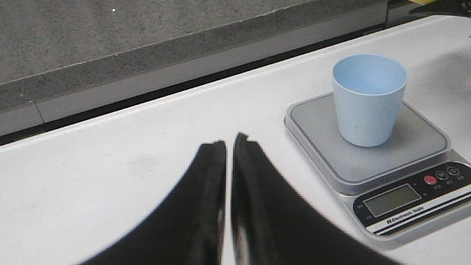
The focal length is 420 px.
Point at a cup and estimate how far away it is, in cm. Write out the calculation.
Position in the image: (371, 81)
Edges: (369, 54), (369, 146)
Size in the image = 146 - 54 = 92 px
True size ≈ 10.1 cm
Depth = focal length × true size / size in the image = 420 × 10.1 / 92 = 46.1 cm
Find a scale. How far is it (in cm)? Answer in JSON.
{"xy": [406, 187], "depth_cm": 43.3}
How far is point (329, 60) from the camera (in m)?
0.681
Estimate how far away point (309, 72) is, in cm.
66.1
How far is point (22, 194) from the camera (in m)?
0.514
